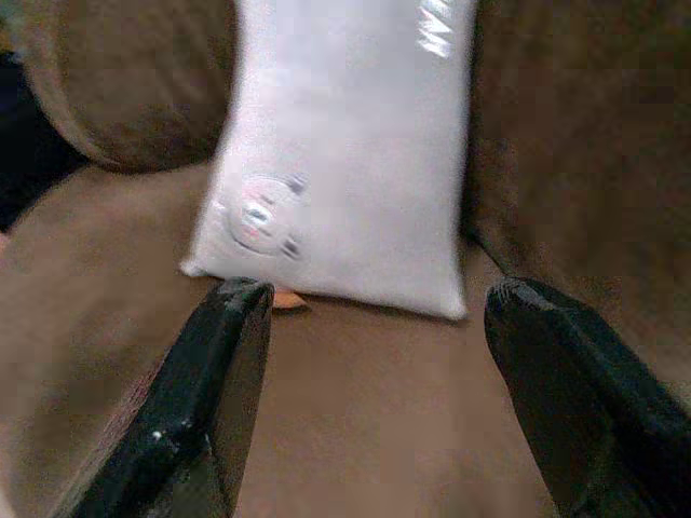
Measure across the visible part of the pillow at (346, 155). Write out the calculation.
True span ≈ 23.4 cm
Edges: (219, 151), (464, 159)
Apparent span = √((464 − 219)² + (159 − 151)²) = 245 px
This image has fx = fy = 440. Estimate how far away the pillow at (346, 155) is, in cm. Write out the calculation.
Distance from the camera = focal length × true span ÷ apparent span = 440 × 23.4 ÷ 245 = 42.0 cm
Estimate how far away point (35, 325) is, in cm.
45.6
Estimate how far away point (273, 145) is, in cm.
40.4
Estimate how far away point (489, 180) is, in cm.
46.2
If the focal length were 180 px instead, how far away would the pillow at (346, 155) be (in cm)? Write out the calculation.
Distance from the camera = focal length × true span ÷ apparent span = 180 × 23.4 ÷ 245 = 17.2 cm
